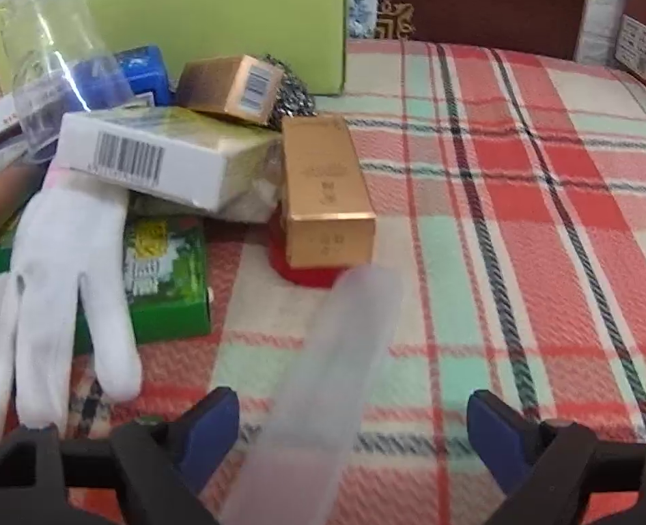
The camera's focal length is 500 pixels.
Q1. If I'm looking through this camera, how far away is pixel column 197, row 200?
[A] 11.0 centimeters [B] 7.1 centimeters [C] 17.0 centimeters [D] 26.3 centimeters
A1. C

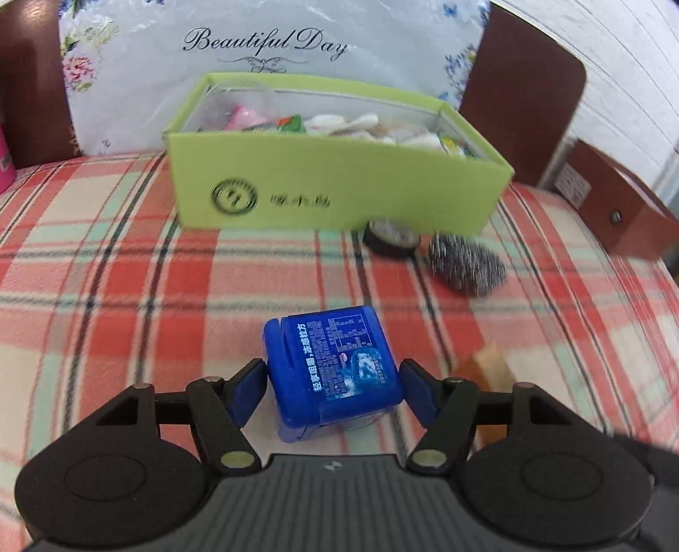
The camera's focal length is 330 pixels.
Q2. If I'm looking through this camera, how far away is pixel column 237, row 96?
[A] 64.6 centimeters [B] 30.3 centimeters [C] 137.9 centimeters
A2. B

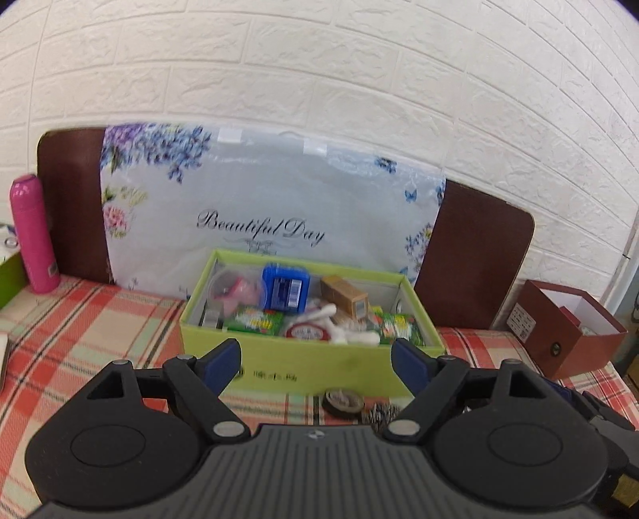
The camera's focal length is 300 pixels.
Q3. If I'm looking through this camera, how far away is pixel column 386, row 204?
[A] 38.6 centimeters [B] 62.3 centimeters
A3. A

